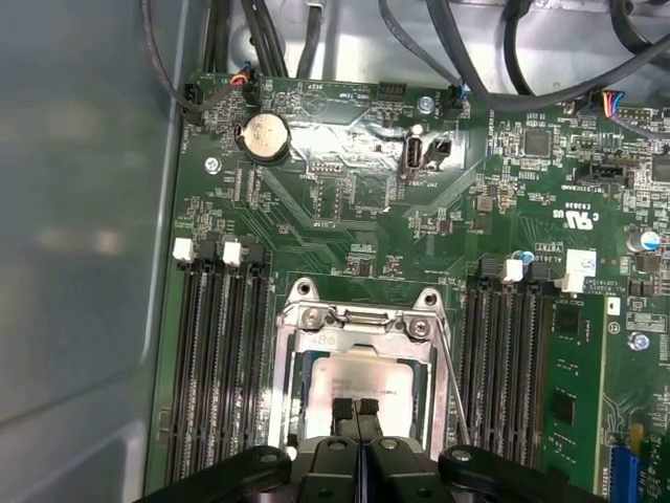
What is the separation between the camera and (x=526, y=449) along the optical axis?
0.577 feet

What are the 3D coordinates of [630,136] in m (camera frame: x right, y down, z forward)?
(0.136, -0.054, 0.187)

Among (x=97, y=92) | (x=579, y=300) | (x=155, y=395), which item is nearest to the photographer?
(x=97, y=92)

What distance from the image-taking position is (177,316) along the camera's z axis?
183 millimetres

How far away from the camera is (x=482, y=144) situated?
0.188 meters

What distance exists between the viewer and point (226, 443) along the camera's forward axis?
0.587 feet

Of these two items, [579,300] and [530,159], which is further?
[530,159]

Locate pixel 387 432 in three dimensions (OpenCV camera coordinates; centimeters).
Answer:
(2.3, 7.2, 17.0)

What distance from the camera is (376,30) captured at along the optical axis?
0.207 m

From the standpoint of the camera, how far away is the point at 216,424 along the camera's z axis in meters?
0.180

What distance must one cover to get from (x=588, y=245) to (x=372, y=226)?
97mm

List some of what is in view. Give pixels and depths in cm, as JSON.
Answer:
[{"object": "green board", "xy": [345, 210], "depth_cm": 18.7}, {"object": "shiny cpu cover", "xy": [367, 333], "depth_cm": 17.7}]

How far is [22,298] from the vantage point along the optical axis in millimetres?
107

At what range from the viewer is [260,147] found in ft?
0.601

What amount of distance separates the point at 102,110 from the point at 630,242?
0.713 ft

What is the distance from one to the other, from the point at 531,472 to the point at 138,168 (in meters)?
0.162

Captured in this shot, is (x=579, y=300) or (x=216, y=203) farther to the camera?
(x=216, y=203)

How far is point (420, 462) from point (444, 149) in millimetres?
128
